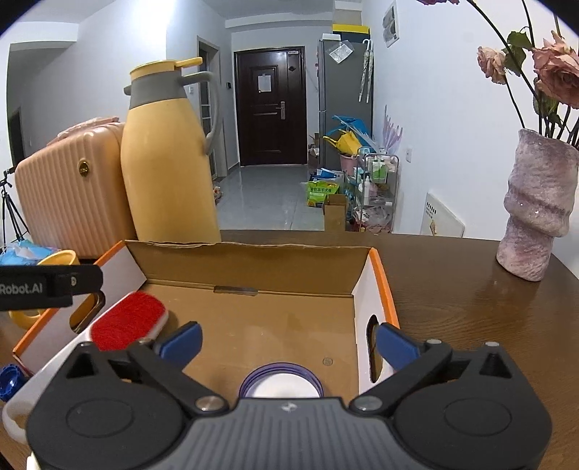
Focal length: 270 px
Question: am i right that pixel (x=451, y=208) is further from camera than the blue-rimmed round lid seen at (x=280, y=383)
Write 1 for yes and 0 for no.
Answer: 1

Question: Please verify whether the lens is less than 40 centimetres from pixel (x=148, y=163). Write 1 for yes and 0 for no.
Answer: 1

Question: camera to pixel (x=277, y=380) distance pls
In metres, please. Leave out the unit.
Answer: 0.217

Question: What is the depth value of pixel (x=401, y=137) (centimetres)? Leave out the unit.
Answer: 160.0

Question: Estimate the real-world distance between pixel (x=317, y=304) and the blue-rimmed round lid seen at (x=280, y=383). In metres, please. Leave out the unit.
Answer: 0.117

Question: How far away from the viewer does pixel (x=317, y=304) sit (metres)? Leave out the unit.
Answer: 0.310

